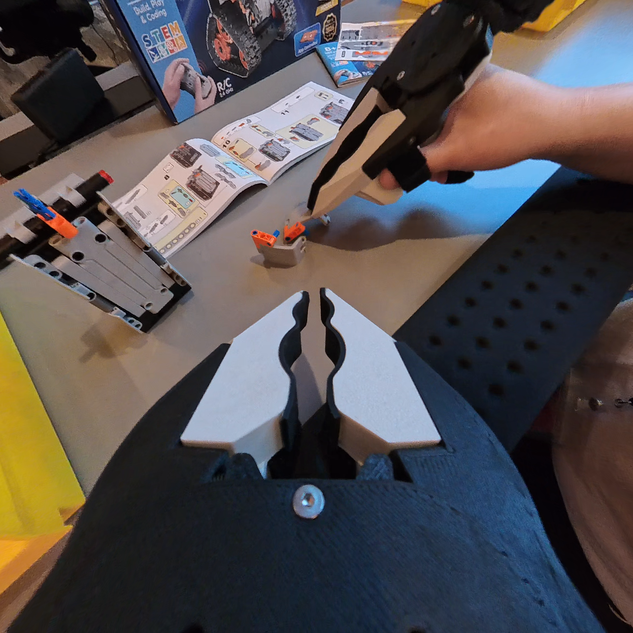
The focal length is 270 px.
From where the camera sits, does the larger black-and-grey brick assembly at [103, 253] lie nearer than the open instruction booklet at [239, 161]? yes
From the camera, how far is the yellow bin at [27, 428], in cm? 18.3
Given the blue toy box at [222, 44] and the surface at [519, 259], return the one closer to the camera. surface at [519, 259]
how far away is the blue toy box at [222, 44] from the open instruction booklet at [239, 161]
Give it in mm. 170
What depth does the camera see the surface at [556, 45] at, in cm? 37.9
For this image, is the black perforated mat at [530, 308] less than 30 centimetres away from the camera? yes
